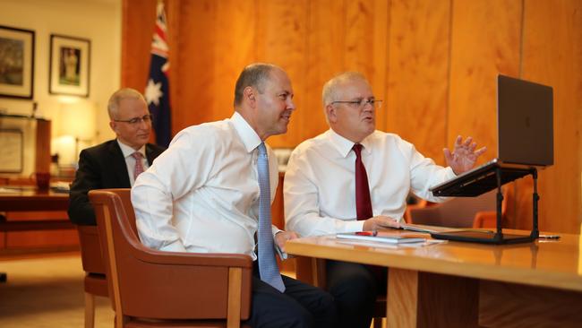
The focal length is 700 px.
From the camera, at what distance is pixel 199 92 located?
338 inches

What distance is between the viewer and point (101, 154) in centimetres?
369

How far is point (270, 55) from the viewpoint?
7.70 meters

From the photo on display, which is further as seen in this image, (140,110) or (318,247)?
(140,110)

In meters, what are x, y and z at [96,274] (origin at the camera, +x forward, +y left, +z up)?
(3.34, 0.93, -0.53)

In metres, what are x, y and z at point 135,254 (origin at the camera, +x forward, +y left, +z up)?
(2.22, 0.49, -0.29)

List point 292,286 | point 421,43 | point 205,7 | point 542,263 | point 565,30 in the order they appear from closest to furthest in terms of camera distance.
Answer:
point 542,263 < point 292,286 < point 565,30 < point 421,43 < point 205,7

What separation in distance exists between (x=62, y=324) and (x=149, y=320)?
7.56 feet

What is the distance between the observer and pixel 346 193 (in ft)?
10.6

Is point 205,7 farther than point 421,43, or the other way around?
point 205,7

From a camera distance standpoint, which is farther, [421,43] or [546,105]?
[421,43]

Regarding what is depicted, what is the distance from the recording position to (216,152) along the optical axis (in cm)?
251

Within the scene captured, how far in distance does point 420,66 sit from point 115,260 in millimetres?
4514

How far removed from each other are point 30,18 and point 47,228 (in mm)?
4807

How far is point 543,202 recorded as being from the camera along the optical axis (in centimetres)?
537

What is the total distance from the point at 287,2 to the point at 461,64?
239 cm

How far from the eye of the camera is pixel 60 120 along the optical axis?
9086mm

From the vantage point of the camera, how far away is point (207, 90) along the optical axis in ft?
27.9

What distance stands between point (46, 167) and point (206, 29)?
2.68 m

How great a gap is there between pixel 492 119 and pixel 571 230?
108cm

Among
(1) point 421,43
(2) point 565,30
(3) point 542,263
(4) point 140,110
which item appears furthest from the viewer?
(1) point 421,43

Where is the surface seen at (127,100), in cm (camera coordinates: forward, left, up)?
(390, 91, 35)

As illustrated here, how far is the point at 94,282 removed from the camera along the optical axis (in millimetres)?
3270
